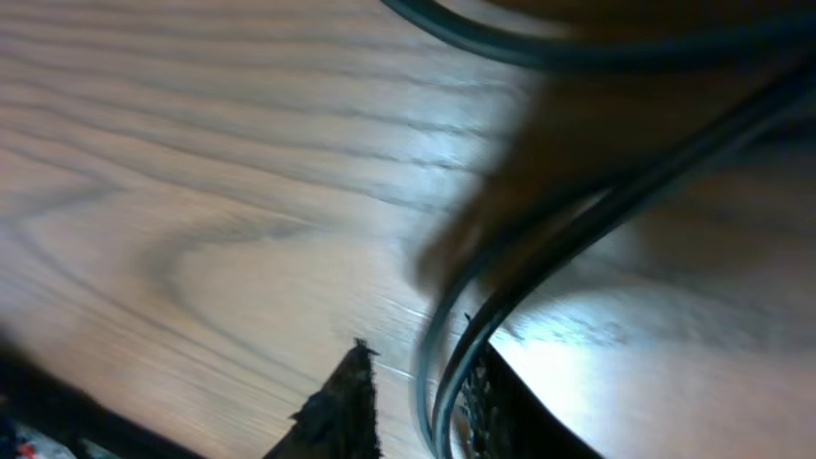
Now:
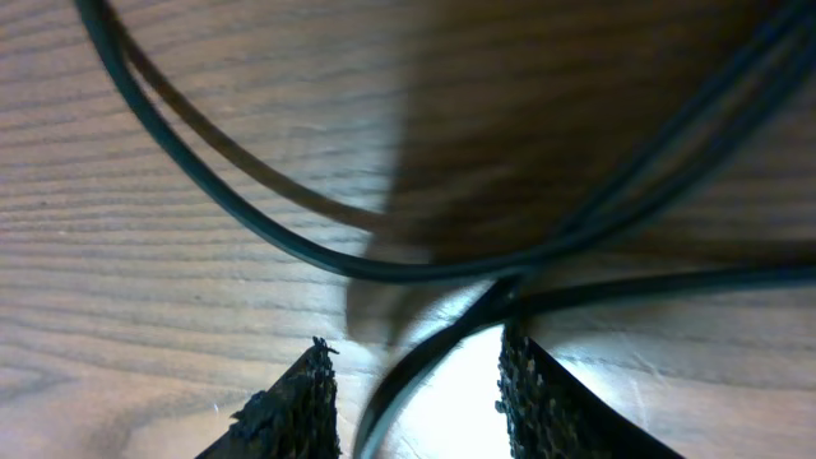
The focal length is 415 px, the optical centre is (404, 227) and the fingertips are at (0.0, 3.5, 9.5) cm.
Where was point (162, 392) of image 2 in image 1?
[211, 213]
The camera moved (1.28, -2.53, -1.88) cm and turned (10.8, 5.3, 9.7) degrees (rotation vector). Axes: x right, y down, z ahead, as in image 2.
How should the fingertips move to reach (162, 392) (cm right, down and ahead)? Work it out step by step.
In image 1: (211, 213)
Lens distortion: small
Corrected for the turn = (211, 213) rotated by (-10.8, -5.3, -9.7) degrees = (165, 331)
Disparity in y = 331 - 392 = -61 px
Pixels from centre = 331 - 227 = 104 px
Depth = (focal length * move down - pixels from centre * move ahead) / disparity = (415 * (-2.53) - 104 * (-1.88)) / (-61) = (-1049.95 - (-195.52)) / (-61) = -854.43 / (-61) = 14.0 cm
Right of the camera = (x - centre x) * depth / focal length = (162 - 404) * 14.0 / 415 = -8.2 cm
Down from the camera = (y - centre y) * depth / focal length = (392 - 227) * 14.0 / 415 = 5.6 cm
From the fingertips = (right, down, depth) - fingertips = (-8.2, 5.6, 14.0) - (0.0, 3.5, 9.5) = (-8.2, 2.1, 4.5) cm
Would closing now pinch that exact spot? no
